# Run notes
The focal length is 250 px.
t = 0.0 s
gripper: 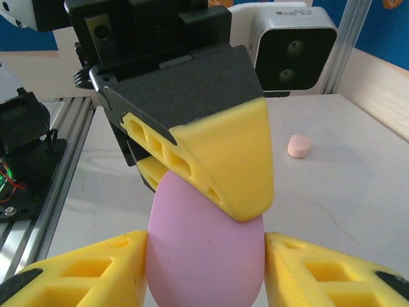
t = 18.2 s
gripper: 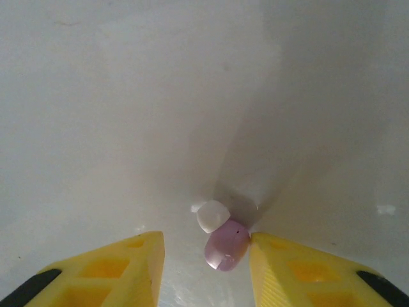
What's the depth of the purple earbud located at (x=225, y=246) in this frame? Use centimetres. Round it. 9cm.
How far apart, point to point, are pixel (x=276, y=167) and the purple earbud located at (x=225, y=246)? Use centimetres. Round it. 3cm.
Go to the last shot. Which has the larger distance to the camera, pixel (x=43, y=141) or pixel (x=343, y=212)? Pixel (x=43, y=141).
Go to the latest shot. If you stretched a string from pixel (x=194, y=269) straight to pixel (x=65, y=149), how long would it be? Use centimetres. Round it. 8cm.
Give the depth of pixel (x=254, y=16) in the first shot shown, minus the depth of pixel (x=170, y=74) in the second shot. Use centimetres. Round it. 6cm.
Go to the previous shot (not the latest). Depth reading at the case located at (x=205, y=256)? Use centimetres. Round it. 8cm.
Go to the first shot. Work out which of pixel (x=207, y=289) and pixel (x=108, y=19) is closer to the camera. Pixel (x=207, y=289).
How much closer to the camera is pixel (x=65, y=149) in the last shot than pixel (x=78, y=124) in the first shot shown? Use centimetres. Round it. 46cm.
